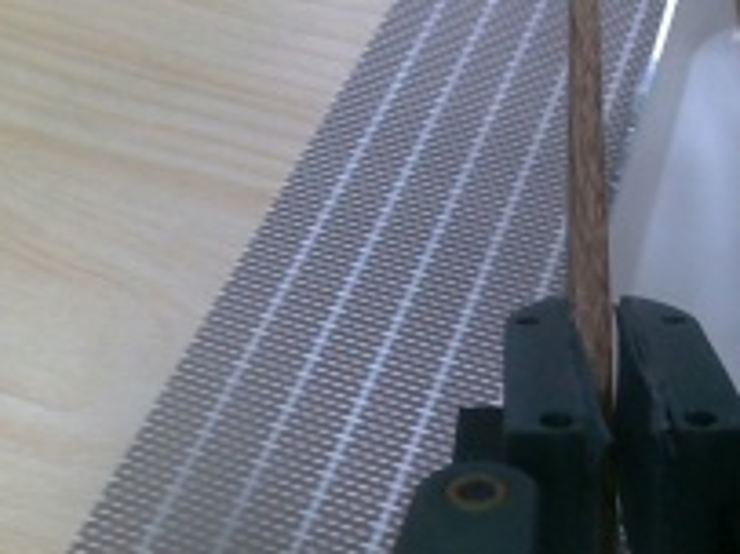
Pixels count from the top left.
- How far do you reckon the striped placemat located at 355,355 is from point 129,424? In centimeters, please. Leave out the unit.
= 4.4
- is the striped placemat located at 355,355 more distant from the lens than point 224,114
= No.
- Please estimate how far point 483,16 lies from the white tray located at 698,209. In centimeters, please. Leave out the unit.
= 8.1
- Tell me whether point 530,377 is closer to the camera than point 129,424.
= Yes.
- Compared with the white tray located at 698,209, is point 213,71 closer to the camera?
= No.
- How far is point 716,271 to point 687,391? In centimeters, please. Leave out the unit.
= 8.0
